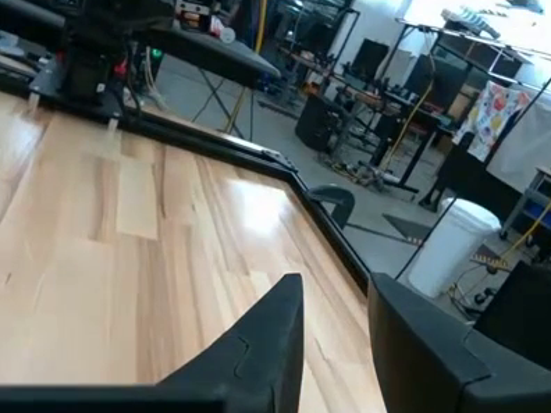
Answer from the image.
Can you estimate how far the spot at pixel (336, 164) is from the spot at pixel (333, 150) (m)? Leave out the unit.
Answer: 0.18
How far does the spot at pixel (497, 174) lie from the point of view of this shot (m)? Leave out the unit.
Answer: 3.40
Compute the depth of the spot at pixel (329, 117) in camera coordinates. Use m. Leave out the unit.
Answer: 5.00
distance the spot at pixel (383, 159) and the spot at pixel (329, 117)
Use m. Leave out the unit.
Answer: 0.79
Any idea how far the spot at pixel (238, 255) is from the spot at pixel (105, 337) (m)? Leave out the unit.
Answer: 0.21
How far is the spot at pixel (383, 159) beyond the spot at pixel (238, 255) as seen from the camera (m)? Leave out the unit.
Answer: 4.60
How far back from the lens is the spot at pixel (105, 337) (m)? Leave out the unit.
Answer: 0.32
please estimate depth for the spot at pixel (333, 150)
Use m. Leave out the unit.
Answer: 5.03
